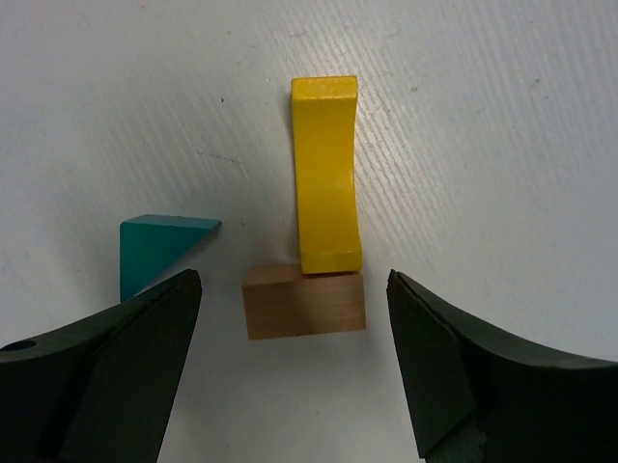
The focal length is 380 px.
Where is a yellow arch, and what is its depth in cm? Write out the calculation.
Location: (323, 100)
Edge pixels: (323, 78), (329, 272)
Span in the image = √((329 - 323)² + (272 - 78)²) = 194 px
Real span ≈ 7.5 cm
Depth = focal length · real span / span in the image = 380 · 7.5 / 194 = 14.7 cm
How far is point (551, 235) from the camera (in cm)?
17.7
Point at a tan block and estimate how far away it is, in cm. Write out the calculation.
Location: (288, 303)
Edge pixels: (244, 304), (363, 294)
Span in the image = √((363 - 244)² + (304 - 294)²) = 119 px
Real span ≈ 4.9 cm
Depth = focal length · real span / span in the image = 380 · 4.9 / 119 = 15.6 cm
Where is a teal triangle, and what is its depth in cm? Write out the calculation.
Location: (153, 240)
Edge pixels: (135, 218), (172, 263)
Span in the image = √((172 - 135)² + (263 - 218)²) = 58 px
Real span ≈ 2.3 cm
Depth = focal length · real span / span in the image = 380 · 2.3 / 58 = 15.1 cm
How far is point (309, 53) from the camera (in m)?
0.159
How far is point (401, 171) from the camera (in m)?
0.170
